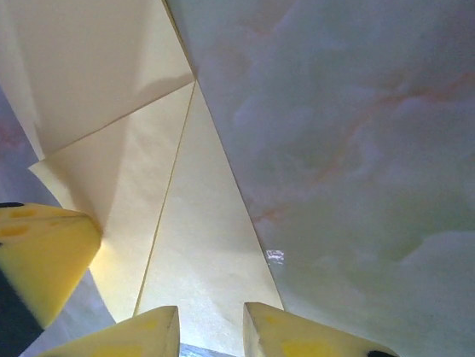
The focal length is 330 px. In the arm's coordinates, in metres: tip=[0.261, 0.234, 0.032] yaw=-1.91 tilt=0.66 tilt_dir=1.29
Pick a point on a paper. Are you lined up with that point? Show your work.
Paper: at (78, 56)
Spot straight below the gripper: (247, 280)
Offset right in the image ≈ -0.067 m
Offset up in the image ≈ 0.066 m
Image right, in the arm's axes = (cos(yaw), sin(yaw)) = (cos(-1.91), sin(-1.91)) = (-0.333, -0.943)
Image up, in the arm's axes = (-sin(yaw), cos(yaw)) = (0.943, -0.333)
Move = offset right × image right + offset up × image up = -0.067 × (-0.333, -0.943) + 0.066 × (0.943, -0.333) = (0.085, 0.041) m
Target = tip + move = (0.261, 0.234) + (0.085, 0.041) = (0.346, 0.275) m
Length of the move = √(0.085² + 0.041²) = 0.094 m
Lined up (within 0.02 m)? 0.094 ≥ 0.02, so no
